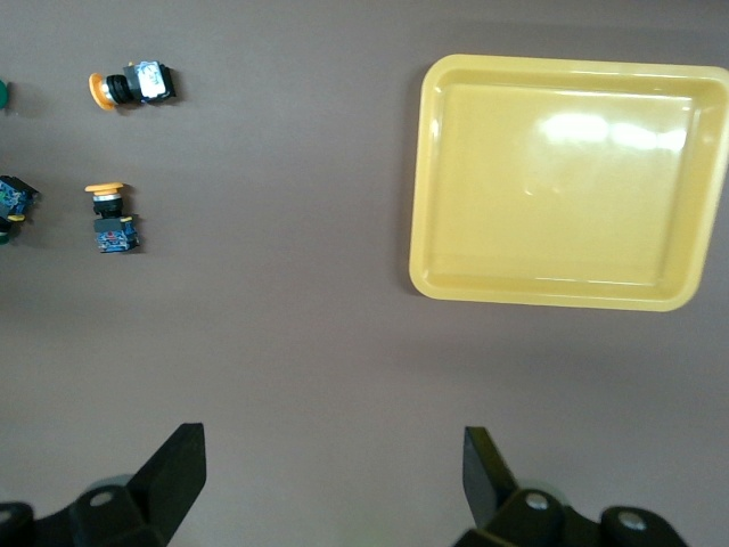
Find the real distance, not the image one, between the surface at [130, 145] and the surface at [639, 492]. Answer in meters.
0.80 meters
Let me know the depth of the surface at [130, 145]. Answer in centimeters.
51 centimeters
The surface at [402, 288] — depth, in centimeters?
54 centimeters
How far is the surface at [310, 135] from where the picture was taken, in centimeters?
50 centimeters
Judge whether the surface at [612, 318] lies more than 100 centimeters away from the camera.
no
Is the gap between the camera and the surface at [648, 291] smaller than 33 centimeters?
no
